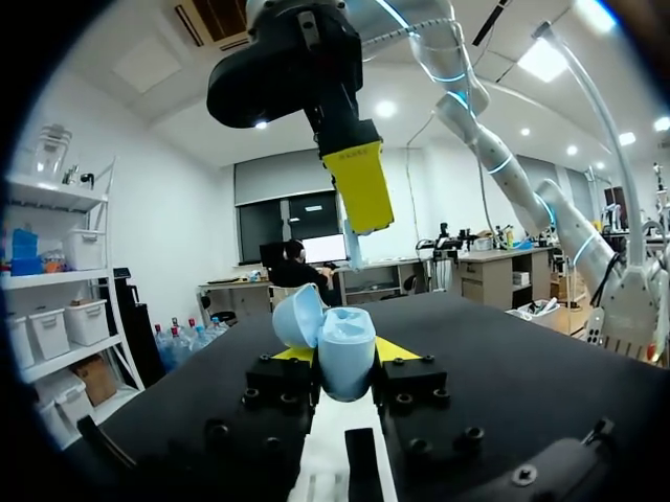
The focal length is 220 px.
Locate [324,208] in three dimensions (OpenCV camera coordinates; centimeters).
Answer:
(-29.4, -64.6, 299.1)

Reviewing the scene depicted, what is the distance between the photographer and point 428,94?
177.2 centimetres

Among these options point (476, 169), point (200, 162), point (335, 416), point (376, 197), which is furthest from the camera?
point (476, 169)

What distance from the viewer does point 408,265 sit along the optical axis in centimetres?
254.6

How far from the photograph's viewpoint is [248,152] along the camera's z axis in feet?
8.499

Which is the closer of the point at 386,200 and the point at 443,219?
the point at 386,200

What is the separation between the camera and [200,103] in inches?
53.79

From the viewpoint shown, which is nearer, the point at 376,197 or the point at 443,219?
the point at 376,197

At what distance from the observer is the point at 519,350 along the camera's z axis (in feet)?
0.751

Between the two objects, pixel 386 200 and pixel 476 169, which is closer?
pixel 386 200

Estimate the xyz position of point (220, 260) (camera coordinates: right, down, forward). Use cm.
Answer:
(-176.3, 7.8, 276.1)

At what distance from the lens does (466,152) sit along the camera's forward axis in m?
2.711

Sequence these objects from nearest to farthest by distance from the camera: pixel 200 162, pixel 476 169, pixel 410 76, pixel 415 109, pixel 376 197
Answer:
pixel 376 197
pixel 410 76
pixel 415 109
pixel 200 162
pixel 476 169

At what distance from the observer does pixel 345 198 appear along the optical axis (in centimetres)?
9.3

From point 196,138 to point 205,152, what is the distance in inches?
14.44

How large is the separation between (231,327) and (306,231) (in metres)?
2.519

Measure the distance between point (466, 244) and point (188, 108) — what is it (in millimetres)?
3003

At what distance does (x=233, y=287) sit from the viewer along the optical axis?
2.175 meters

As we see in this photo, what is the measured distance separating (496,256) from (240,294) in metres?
2.928

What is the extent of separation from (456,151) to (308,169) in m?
2.220

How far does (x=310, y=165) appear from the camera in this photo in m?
2.906

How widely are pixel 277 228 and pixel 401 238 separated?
170.4 centimetres

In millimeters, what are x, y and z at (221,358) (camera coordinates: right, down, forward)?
(-240, 200, 345)
